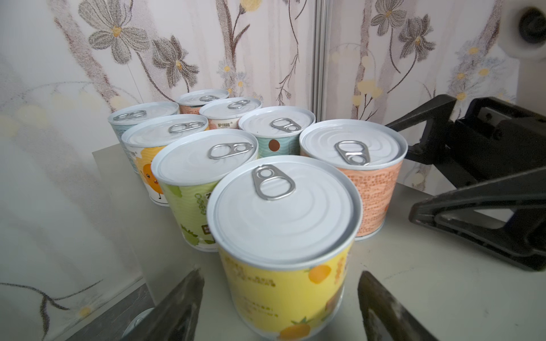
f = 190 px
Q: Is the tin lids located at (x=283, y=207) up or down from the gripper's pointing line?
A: up
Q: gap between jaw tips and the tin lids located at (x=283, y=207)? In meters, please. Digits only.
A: 0.034
